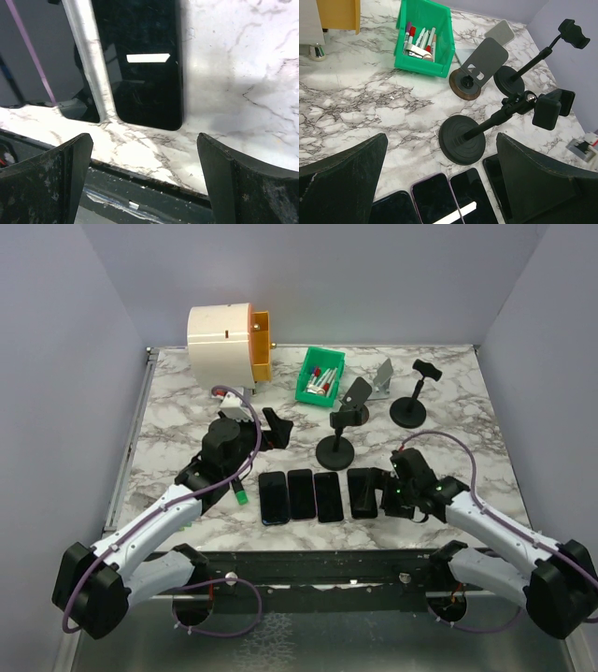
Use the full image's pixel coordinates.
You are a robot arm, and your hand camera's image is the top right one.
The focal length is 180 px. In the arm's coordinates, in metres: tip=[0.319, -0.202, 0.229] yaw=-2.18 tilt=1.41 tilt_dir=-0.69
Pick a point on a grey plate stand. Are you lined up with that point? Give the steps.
Grey plate stand: at (486, 60)
Going straight down, the gripper lands at: (393, 179)
Offset right in the picture ~ 0.147 m
Offset up in the picture ~ 0.248 m
Picture right, in the arm's axes = (cos(yaw), sin(yaw)) = (cos(-2.18), sin(-2.18)) = (-0.572, -0.820)
Picture up, in the arm's axes = (-sin(yaw), cos(yaw)) = (0.820, -0.572)
Move = offset right * picture right + offset up * picture up = 0.147 * (-0.572, -0.820) + 0.248 * (0.820, -0.572) = (0.119, -0.262) m
Goal = tip + move = (0.319, -0.202) + (0.119, -0.262) = (0.438, -0.464) m
Distance to move = sqrt(0.119**2 + (-0.262)**2) = 0.288 m
Lined up (within 0.02 m)? 0.288 >= 0.02, so no
